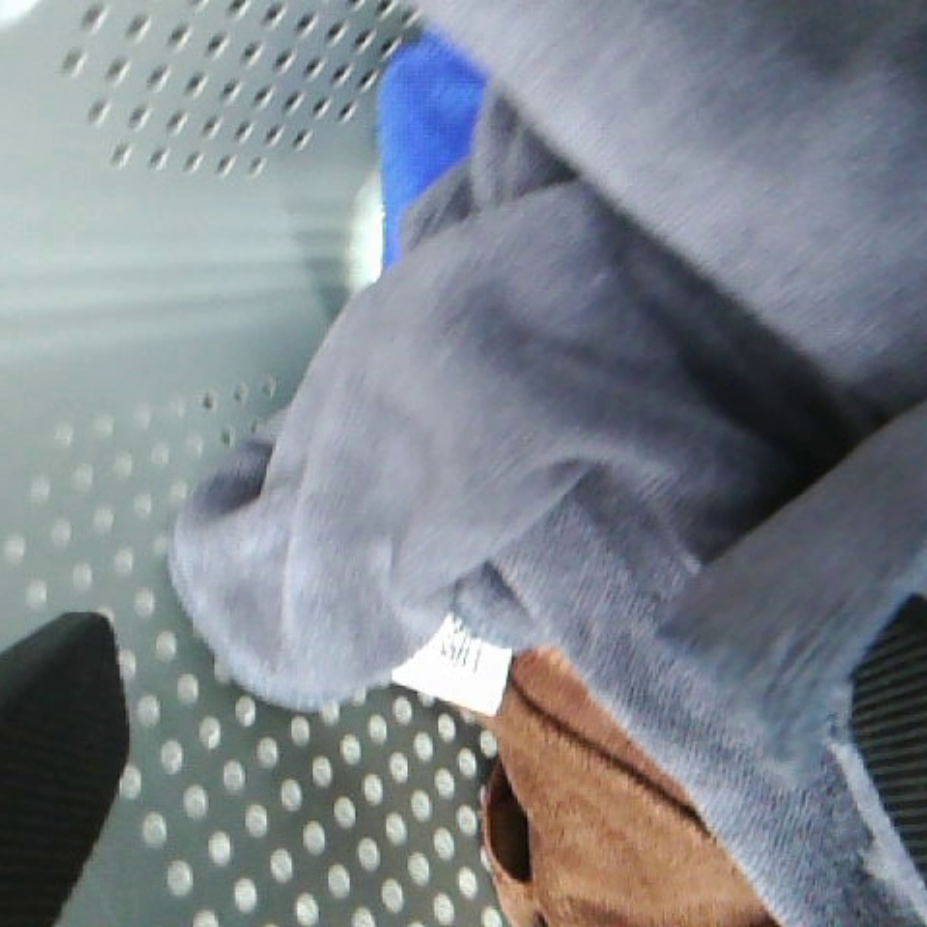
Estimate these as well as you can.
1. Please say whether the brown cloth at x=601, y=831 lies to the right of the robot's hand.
Yes
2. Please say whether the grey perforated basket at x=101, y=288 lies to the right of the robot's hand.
No
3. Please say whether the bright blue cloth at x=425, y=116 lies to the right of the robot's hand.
No
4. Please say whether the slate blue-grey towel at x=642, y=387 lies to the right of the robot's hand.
Yes
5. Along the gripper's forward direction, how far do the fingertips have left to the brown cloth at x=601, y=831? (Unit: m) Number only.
0.07
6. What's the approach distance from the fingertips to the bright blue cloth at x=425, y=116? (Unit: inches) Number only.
6
